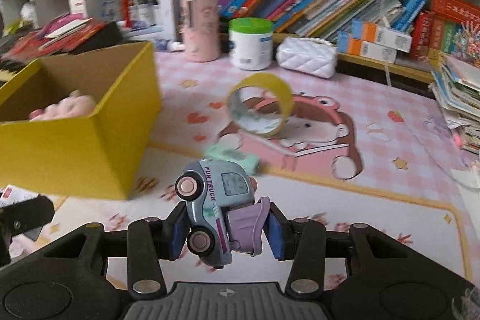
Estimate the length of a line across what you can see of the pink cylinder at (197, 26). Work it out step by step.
True size ≈ 8.2 cm
Edge pixels: (182, 27), (219, 25)
Apparent size = √((219 − 182)² + (27 − 25)²) = 37 px
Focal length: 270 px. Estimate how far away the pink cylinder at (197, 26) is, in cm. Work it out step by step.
Distance from the camera = focal length × true size / apparent size = 270 × 8.2 / 37 = 59.8 cm
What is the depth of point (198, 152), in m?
0.362
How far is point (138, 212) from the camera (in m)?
0.284
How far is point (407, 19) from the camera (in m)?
0.490
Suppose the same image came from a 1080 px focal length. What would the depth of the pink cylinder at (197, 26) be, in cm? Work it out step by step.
Distance from the camera = focal length × true size / apparent size = 1080 × 8.2 / 37 = 239.4 cm
